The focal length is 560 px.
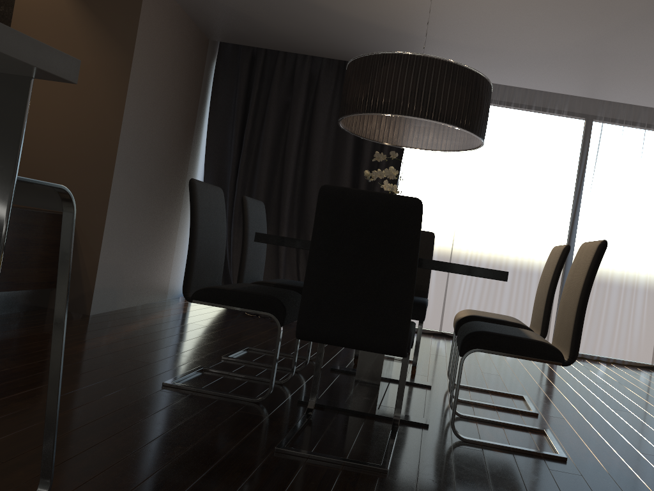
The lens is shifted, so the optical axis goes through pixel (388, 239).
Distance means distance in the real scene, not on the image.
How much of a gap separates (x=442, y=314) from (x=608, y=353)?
1729mm

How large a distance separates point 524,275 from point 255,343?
298cm

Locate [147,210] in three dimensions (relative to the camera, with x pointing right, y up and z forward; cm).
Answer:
(-198, 24, 460)

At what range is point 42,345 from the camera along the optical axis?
9.67ft

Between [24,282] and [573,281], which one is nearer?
[573,281]

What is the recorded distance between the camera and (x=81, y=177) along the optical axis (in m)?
4.00

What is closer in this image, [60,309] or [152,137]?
[60,309]

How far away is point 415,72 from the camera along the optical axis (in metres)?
2.67

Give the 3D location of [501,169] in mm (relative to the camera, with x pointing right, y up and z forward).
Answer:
(1159, 719, 5763)

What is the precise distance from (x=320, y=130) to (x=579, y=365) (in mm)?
3349

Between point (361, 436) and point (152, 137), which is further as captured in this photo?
point (152, 137)

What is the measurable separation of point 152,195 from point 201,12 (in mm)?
1580

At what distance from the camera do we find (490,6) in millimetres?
3779

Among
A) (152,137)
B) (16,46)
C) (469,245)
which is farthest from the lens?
(469,245)

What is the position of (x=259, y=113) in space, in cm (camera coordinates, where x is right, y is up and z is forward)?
(-129, 126, 563)

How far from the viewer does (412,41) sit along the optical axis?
15.1 feet

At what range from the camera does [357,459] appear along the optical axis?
6.72ft

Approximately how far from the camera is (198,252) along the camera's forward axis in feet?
8.65

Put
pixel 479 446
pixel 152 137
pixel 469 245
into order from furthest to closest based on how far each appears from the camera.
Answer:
pixel 469 245 > pixel 152 137 > pixel 479 446

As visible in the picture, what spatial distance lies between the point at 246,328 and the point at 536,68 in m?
3.22

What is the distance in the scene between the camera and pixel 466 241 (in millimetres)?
5730

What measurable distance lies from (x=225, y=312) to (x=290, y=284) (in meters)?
2.05

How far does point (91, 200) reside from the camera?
3.99 m
